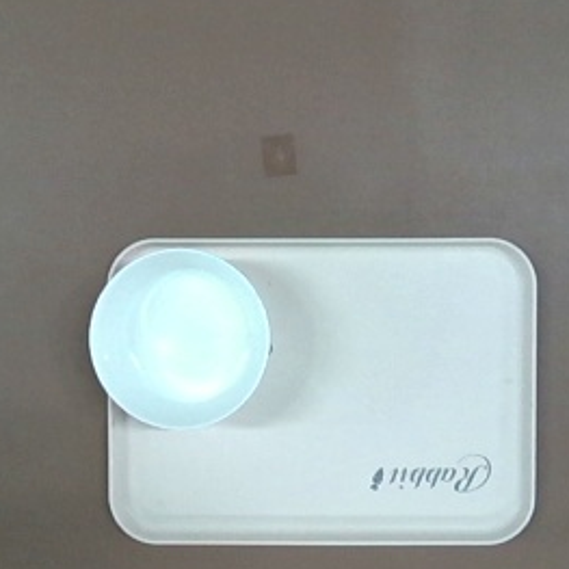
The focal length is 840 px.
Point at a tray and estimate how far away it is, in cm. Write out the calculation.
Position in the image: (384, 429)
Endpoints: (322, 241), (322, 544)
Size in pixels = 544 - 241 = 303 px
Actual size ≈ 21.9 cm
Depth = focal length × actual size / size in pixels = 840 × 21.9 / 303 = 60.7 cm
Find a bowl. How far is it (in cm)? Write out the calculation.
Position in the image: (180, 327)
Endpoints: (89, 338), (269, 338)
Size in pixels = 269 - 89 = 180 px
Actual size ≈ 12.0 cm
Depth = focal length × actual size / size in pixels = 840 × 12.0 / 180 = 56.0 cm
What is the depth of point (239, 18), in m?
0.603
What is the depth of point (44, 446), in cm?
61.1
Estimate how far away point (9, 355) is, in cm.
61.1
